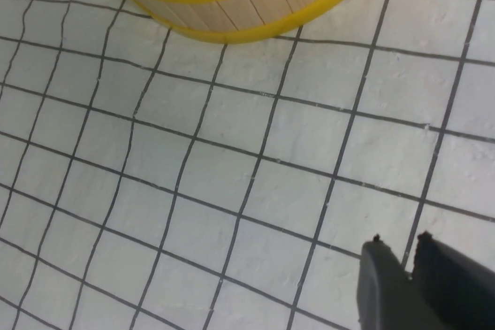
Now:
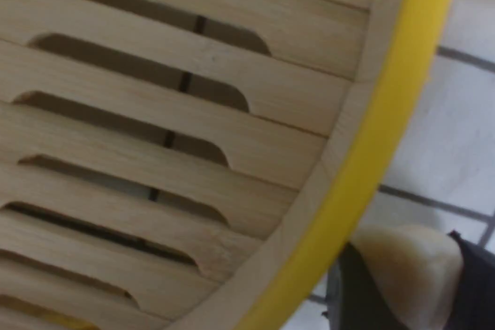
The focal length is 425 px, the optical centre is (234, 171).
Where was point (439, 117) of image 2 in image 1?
out of view
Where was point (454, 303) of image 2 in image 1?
on the gripper
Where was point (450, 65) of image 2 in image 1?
out of view
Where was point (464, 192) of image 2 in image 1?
out of view
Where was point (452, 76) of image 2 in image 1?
out of view
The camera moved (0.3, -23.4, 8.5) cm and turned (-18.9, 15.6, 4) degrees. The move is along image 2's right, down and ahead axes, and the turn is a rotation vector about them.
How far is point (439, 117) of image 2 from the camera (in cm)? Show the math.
In image 1: out of view, so can't triangulate
Depth by eye ≈ 12.1 cm
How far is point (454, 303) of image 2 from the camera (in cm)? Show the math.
In image 1: it moves with the camera, so can't triangulate
Depth by eye ≈ 10.2 cm
